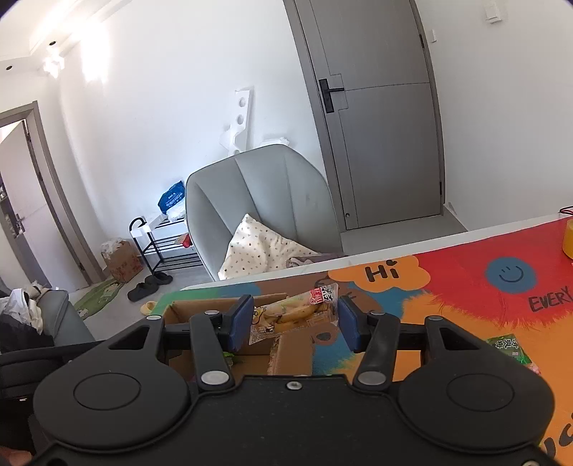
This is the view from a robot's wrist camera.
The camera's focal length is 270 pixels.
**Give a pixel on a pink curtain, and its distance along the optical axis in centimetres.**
not in the image

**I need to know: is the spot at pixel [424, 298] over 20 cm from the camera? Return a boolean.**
true

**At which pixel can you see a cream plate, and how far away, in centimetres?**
cream plate not found

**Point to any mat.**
[476, 298]

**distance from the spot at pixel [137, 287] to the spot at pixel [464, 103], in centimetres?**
about 249.3 cm

